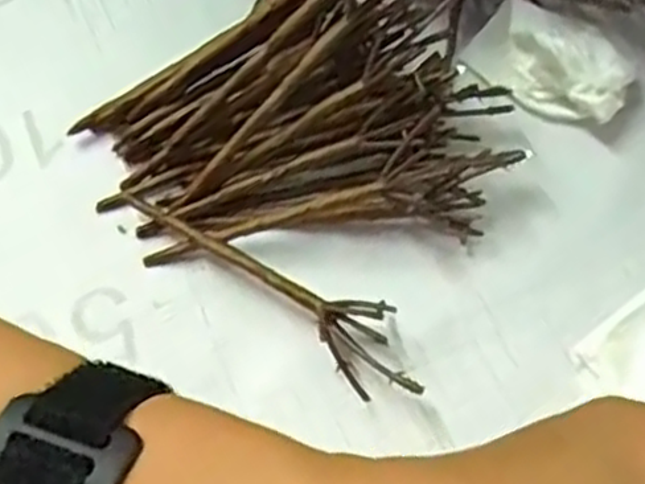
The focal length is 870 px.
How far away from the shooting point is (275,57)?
341mm

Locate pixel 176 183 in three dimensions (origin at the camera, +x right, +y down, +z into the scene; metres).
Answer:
(-0.060, -0.024, 0.359)

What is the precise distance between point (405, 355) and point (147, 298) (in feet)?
0.33

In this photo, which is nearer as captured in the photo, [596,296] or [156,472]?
[156,472]

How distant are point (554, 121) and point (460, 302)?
10.3 cm

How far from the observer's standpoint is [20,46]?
0.40m

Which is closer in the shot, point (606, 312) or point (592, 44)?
point (606, 312)

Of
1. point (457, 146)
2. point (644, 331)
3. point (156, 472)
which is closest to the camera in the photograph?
point (156, 472)

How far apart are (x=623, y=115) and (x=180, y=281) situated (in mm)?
205

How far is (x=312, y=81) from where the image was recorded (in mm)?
353

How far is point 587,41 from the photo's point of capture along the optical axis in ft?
1.21

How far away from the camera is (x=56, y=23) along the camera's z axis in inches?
16.22

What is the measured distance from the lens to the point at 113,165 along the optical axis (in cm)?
36.4

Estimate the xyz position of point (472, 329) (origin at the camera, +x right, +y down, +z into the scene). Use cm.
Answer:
(5.7, 3.3, 32.6)

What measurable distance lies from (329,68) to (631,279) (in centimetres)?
14.6

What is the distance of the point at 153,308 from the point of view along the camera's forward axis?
334 millimetres

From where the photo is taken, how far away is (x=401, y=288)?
335 millimetres

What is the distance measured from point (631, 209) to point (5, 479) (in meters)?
0.26

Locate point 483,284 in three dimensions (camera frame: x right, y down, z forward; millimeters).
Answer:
(62, 17, 336)

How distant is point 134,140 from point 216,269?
0.222 ft

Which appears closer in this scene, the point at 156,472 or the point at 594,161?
the point at 156,472

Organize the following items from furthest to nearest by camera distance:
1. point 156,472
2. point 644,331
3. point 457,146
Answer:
1. point 457,146
2. point 644,331
3. point 156,472

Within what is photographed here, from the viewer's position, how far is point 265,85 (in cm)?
34.3
